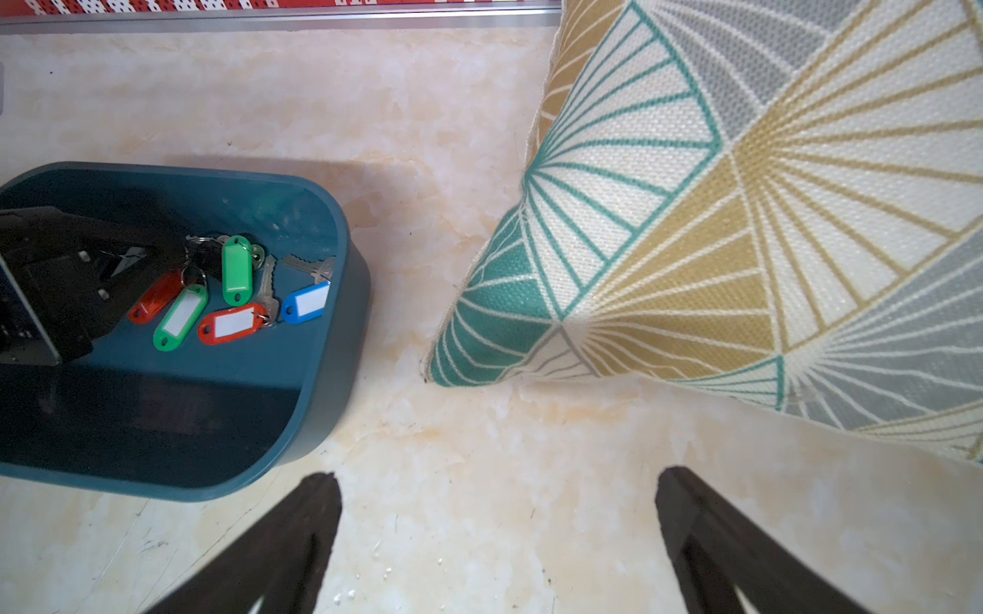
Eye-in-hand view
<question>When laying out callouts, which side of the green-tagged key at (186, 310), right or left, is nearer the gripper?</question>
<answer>right</answer>
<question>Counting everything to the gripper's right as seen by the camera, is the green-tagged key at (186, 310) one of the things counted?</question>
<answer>no</answer>
